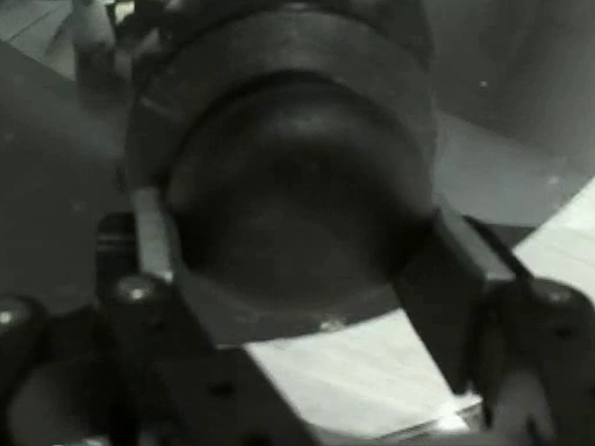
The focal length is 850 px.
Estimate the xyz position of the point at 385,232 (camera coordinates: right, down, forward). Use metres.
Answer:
(0.014, 0.001, 0.147)

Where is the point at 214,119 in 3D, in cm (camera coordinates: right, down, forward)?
(-1.4, -1.7, 13.9)

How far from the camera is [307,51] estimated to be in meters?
0.145

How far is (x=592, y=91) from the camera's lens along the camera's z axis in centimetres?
19.9

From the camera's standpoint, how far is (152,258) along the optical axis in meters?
0.139

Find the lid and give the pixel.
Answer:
(9, 135)

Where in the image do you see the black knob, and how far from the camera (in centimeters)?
(300, 159), 13.8 centimeters

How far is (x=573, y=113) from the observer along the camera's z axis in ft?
0.660

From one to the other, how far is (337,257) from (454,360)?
0.027 metres

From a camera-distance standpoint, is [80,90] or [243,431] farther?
[80,90]

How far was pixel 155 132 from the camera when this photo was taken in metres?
0.149

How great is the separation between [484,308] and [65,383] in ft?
0.217

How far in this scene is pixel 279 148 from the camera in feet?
0.448

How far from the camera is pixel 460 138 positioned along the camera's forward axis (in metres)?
0.200

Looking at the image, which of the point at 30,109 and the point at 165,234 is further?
the point at 30,109

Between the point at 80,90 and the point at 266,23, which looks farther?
the point at 80,90

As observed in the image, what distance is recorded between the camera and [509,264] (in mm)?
148

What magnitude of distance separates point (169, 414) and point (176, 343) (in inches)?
0.61

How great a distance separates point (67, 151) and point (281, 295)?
6.5 centimetres
